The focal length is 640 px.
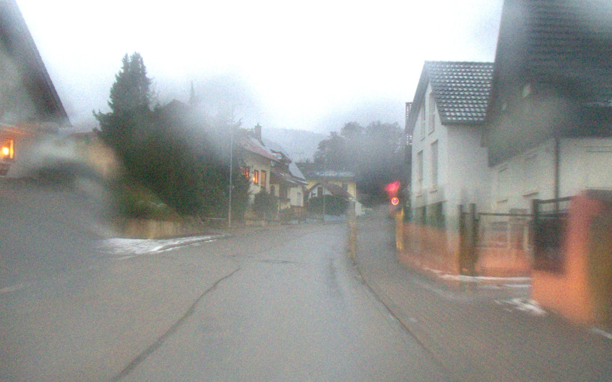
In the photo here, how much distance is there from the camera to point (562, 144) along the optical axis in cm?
1804

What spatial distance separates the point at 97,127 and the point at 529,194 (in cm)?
2427

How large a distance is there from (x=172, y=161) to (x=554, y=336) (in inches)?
1035

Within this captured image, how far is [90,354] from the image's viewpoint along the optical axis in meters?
6.49

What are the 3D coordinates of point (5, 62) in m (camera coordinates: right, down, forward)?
(-17.78, -7.21, 37.66)

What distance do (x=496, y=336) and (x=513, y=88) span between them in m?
16.2

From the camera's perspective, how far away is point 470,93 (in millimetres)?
29421

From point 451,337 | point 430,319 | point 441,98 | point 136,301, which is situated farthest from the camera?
point 441,98

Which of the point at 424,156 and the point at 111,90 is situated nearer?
the point at 424,156

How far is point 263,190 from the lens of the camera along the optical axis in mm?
56311

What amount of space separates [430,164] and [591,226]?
78.8 feet

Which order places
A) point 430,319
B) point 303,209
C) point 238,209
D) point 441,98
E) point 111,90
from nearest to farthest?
point 430,319 → point 441,98 → point 111,90 → point 238,209 → point 303,209

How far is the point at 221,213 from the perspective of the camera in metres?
43.8

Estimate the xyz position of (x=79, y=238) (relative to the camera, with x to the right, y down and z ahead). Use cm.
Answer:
(-739, 147, 2069)

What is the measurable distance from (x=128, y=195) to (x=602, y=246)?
2221 centimetres

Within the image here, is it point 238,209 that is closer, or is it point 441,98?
point 441,98

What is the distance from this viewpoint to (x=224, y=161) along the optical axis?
1713 inches

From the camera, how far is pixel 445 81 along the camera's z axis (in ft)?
99.6

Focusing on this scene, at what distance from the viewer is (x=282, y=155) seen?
6903 centimetres

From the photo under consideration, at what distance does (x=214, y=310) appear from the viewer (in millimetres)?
9418

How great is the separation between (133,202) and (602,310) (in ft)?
71.7

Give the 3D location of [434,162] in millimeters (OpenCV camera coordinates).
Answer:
(6356, -1350, 31722)

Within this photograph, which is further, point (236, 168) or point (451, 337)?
point (236, 168)
